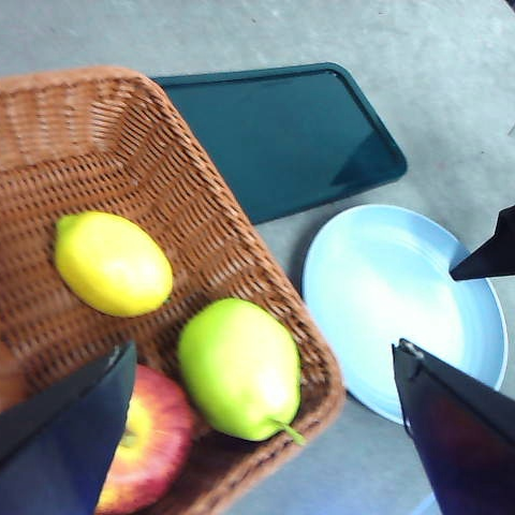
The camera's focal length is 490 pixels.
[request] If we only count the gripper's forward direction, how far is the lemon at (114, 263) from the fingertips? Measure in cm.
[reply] 16 centimetres.
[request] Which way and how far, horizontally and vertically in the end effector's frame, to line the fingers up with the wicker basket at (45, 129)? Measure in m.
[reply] Move 0.16 metres to the left and 0.04 metres up.
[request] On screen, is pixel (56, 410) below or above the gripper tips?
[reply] In the photo, pixel (56, 410) is below the gripper tips.
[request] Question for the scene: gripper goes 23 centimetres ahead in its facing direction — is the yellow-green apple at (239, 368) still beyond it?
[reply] nope
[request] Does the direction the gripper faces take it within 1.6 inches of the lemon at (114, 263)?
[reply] nope
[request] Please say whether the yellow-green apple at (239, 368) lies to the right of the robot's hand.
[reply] nope
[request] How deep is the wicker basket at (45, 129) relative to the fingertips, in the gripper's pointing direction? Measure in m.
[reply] 0.25 metres more.
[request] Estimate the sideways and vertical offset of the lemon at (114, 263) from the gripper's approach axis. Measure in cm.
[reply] To center the lemon at (114, 263) on the tool axis, the gripper moves 9 centimetres to the left and 3 centimetres down.
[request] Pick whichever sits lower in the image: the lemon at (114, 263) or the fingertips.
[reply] In the image, the fingertips appear lower than the lemon at (114, 263).
